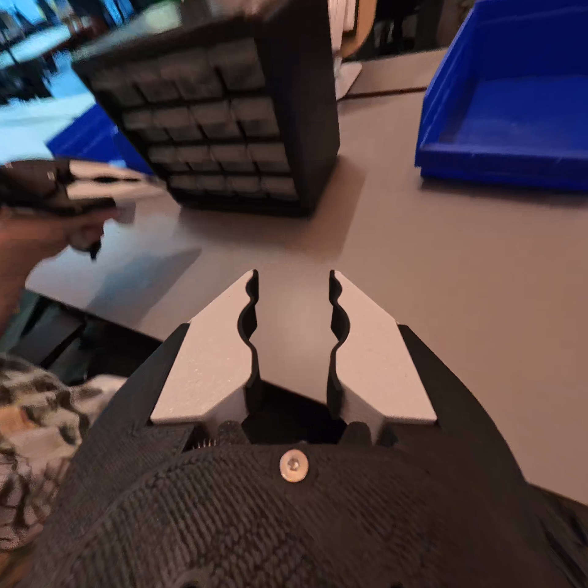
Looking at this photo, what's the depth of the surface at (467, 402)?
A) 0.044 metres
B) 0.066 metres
B) 0.066 metres
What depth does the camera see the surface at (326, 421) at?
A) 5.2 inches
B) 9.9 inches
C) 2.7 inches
B) 9.9 inches
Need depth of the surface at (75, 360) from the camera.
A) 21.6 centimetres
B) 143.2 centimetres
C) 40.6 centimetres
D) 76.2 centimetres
C) 40.6 centimetres
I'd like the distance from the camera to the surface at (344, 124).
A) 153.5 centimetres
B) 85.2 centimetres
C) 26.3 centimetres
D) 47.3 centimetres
D) 47.3 centimetres
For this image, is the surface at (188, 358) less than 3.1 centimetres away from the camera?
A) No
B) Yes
A) No
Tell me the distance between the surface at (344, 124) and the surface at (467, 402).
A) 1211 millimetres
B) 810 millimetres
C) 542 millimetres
C) 542 millimetres
